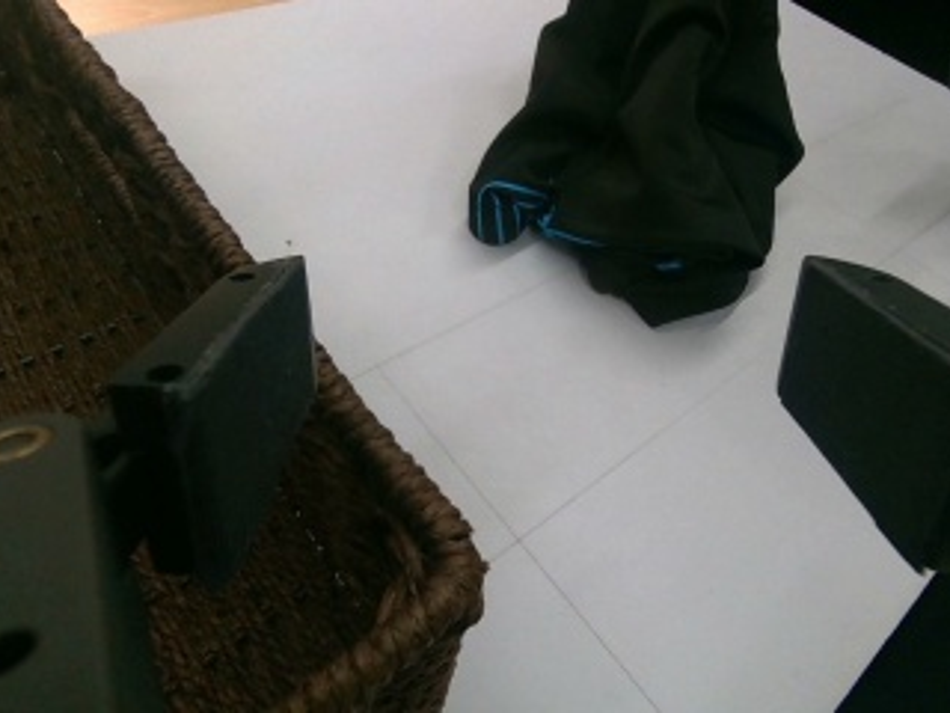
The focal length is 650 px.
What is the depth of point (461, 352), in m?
0.27
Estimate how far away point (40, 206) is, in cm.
28.2
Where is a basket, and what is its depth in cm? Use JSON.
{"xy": [54, 236], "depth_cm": 27.3}
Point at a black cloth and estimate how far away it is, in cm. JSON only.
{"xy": [645, 152], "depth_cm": 28.8}
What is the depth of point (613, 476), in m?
0.25
